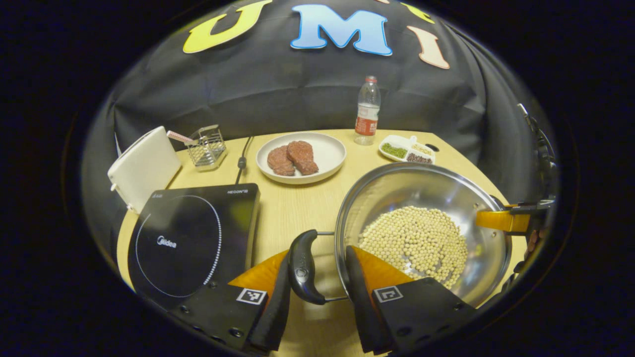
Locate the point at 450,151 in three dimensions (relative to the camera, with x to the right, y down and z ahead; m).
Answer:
(0.473, -0.115, 0.406)

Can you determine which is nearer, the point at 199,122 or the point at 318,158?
the point at 318,158

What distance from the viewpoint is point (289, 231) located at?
22.9 centimetres

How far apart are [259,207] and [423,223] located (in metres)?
0.28

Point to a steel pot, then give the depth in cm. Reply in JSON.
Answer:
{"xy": [421, 198], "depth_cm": 22.7}

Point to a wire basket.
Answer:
[208, 147]

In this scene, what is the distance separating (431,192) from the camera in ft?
0.72

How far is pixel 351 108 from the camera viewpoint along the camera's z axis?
0.50m

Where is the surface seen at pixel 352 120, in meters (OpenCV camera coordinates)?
(0.131, -0.249, 0.530)

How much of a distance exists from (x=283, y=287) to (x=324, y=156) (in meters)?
0.34

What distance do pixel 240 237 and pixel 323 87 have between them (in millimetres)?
519

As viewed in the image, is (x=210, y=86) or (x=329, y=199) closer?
(x=329, y=199)

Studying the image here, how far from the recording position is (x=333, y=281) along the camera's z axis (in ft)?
0.54

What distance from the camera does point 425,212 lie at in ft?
0.71

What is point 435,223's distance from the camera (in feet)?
0.64

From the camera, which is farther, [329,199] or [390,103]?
[390,103]

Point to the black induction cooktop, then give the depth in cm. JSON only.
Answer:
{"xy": [193, 238], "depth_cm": 14.7}

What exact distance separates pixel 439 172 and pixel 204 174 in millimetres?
532

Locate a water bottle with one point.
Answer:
[367, 111]

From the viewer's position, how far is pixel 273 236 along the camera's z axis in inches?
8.74

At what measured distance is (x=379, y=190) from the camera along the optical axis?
0.21 m

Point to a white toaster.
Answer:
(144, 166)
